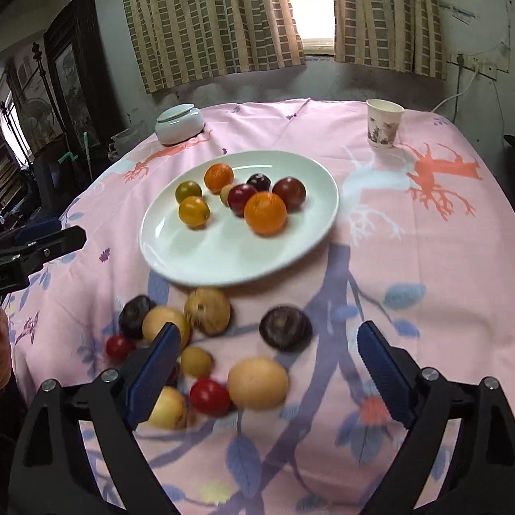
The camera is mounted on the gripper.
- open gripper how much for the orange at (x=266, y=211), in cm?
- I'd estimate 4.7 cm.
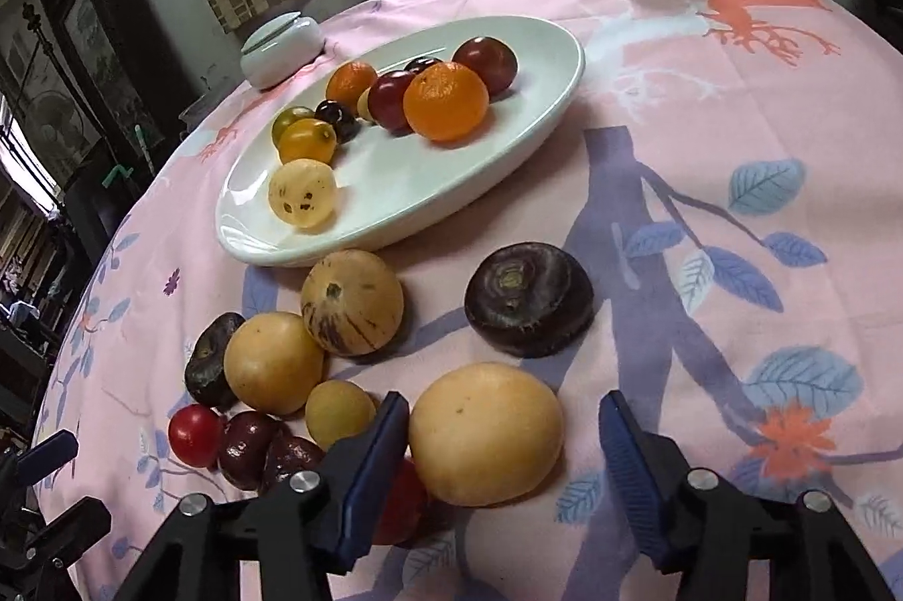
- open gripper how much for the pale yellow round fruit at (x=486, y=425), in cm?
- I'd estimate 4.4 cm.
